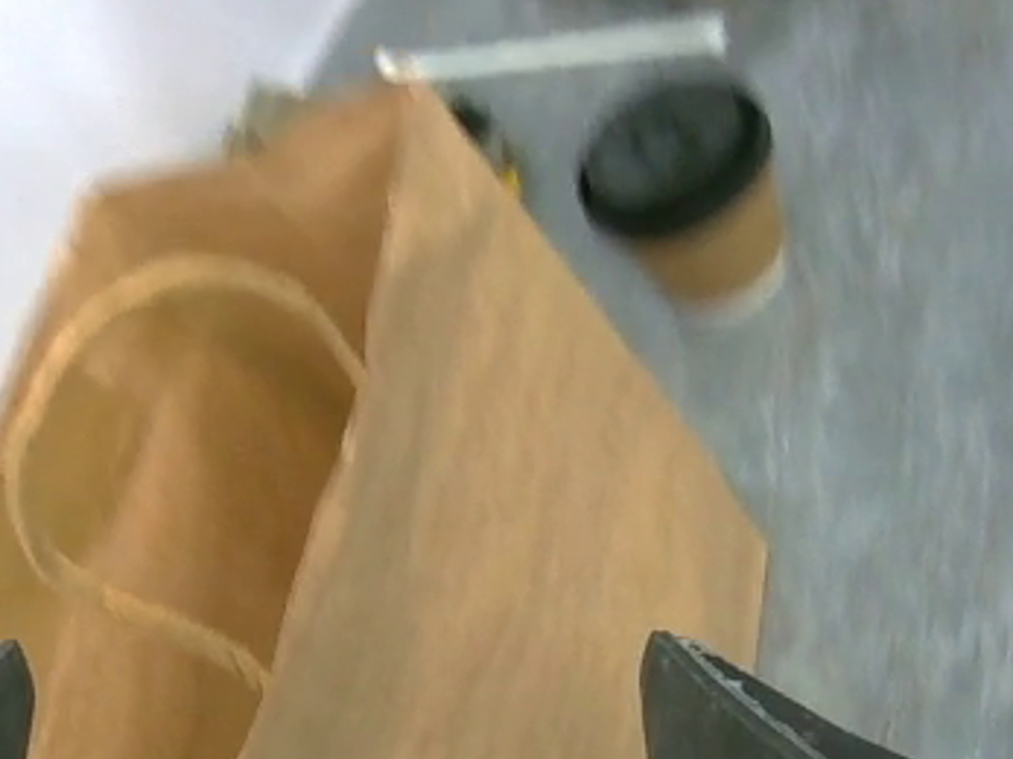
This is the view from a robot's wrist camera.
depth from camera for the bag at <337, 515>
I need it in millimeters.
244 millimeters
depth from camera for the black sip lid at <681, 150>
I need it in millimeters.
504 millimeters
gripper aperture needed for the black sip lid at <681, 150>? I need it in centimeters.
8.5 centimeters
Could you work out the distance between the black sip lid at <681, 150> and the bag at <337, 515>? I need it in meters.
0.343 meters
